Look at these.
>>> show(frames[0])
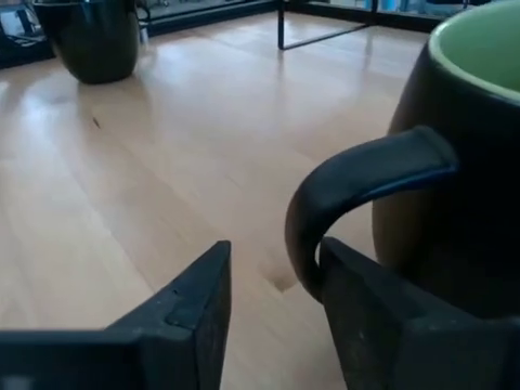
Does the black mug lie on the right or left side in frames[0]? right
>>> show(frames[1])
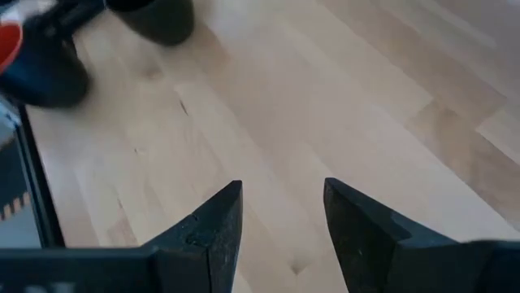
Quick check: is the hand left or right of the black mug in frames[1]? right
